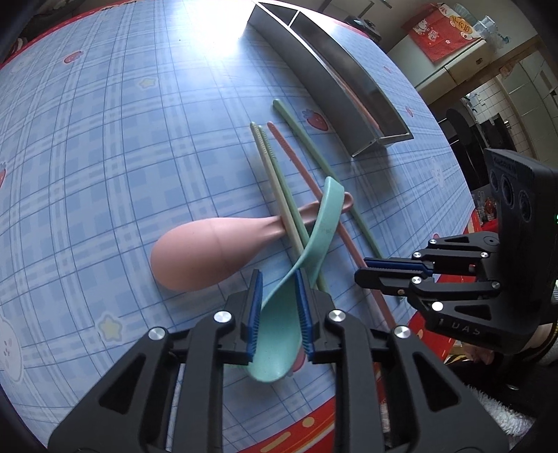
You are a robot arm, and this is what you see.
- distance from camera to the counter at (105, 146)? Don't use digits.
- one hundred nine millimetres
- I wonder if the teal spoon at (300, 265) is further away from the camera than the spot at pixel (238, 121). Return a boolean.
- false
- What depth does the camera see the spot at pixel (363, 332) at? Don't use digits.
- sixty-eight millimetres
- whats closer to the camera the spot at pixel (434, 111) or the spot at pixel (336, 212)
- the spot at pixel (336, 212)
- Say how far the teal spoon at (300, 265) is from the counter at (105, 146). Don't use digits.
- one hundred sixty millimetres
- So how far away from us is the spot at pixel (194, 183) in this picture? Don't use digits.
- one hundred thirty-three millimetres
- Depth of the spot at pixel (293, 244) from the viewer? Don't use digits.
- one hundred thirty-nine millimetres
